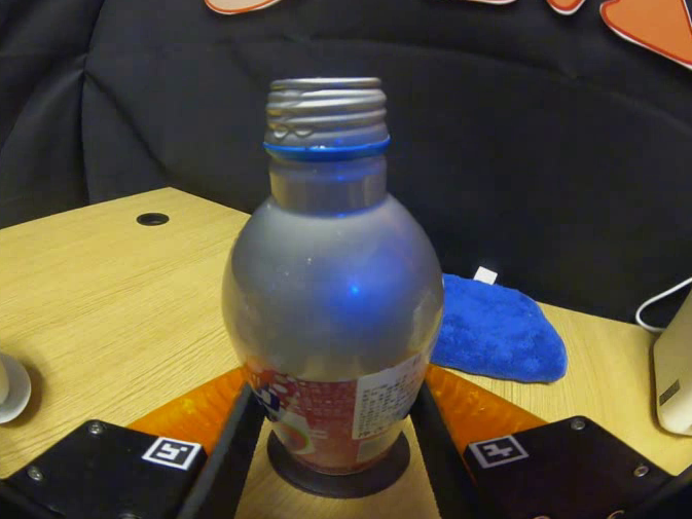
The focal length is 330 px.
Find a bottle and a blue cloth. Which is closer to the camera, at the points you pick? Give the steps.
Bottle: pixel (332, 289), depth ≈ 7.1 cm
Blue cloth: pixel (497, 342), depth ≈ 24.6 cm
Depths: 7.1 < 24.6
Closer: bottle
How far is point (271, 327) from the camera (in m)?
0.074
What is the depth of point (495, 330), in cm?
26.0
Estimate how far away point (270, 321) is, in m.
0.074
